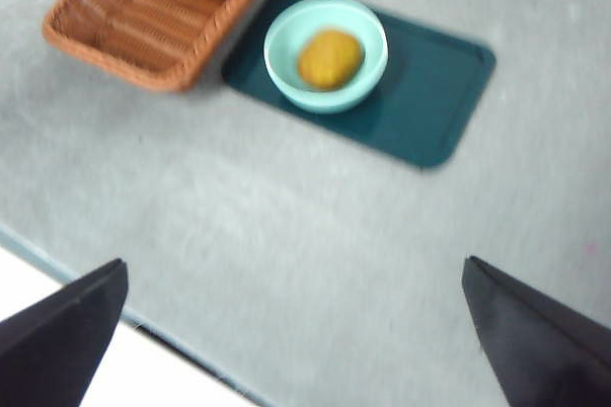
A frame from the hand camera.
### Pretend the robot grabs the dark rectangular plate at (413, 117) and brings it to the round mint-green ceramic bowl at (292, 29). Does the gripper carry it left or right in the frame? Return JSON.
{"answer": "left"}

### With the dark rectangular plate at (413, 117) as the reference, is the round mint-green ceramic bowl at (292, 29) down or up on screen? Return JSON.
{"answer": "up"}

